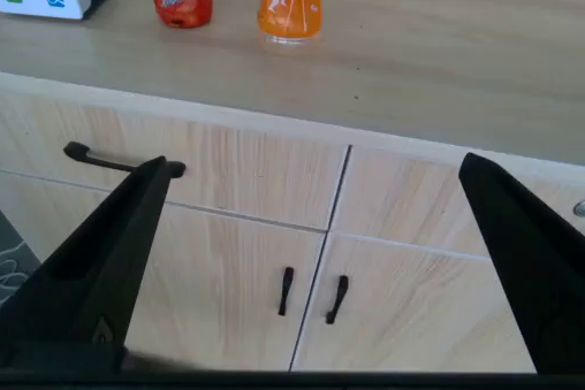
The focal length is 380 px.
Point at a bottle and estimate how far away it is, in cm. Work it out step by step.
Location: (184, 6)
Edges: (154, 1), (212, 1)
Span in pixels = 212 − 154 = 58 px
True span ≈ 6.2 cm
Distance = focal length × true span ÷ span in pixels = 380 × 6.2 ÷ 58 = 40.6 cm
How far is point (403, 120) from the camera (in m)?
0.35
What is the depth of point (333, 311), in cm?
57.2
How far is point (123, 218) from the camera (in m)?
0.09
